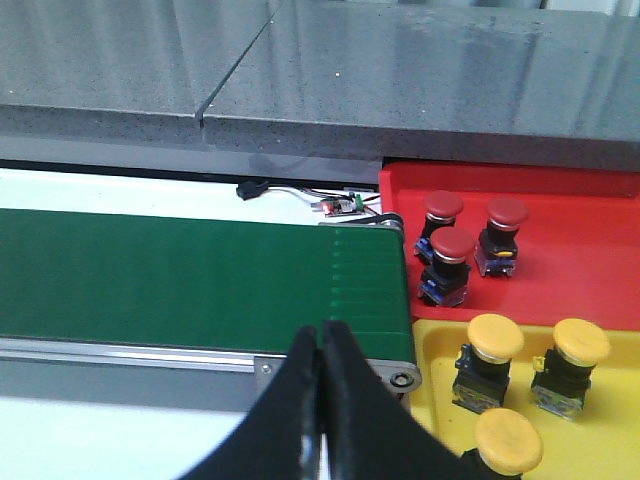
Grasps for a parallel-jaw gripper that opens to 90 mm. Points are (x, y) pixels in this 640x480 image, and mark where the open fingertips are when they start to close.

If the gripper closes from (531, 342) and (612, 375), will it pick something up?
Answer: Yes

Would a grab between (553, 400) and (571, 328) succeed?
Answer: Yes

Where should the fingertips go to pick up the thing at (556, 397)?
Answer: [[528, 344], [613, 386]]

